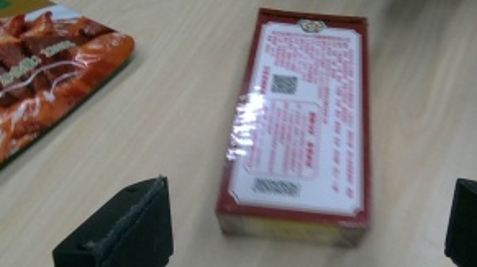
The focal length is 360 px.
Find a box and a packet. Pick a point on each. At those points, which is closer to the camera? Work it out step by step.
Box: pixel (294, 194), depth ≈ 13.7 cm
Packet: pixel (27, 56), depth ≈ 18.6 cm
Depths: 13.7 < 18.6
Answer: box
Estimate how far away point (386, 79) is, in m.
0.199
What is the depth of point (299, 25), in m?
0.184
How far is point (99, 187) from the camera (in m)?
0.161
